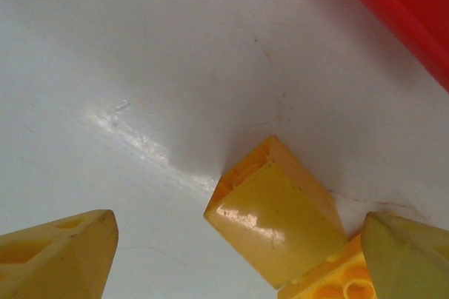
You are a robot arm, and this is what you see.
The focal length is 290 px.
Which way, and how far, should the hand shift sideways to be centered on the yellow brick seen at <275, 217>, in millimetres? 12 millimetres right.
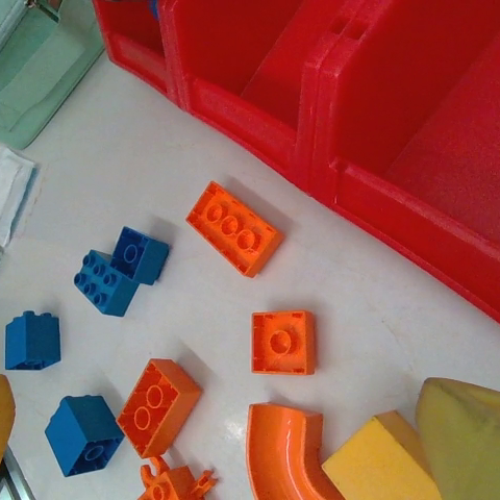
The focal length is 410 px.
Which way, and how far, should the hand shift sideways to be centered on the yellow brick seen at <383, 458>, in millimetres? 64 millimetres right.
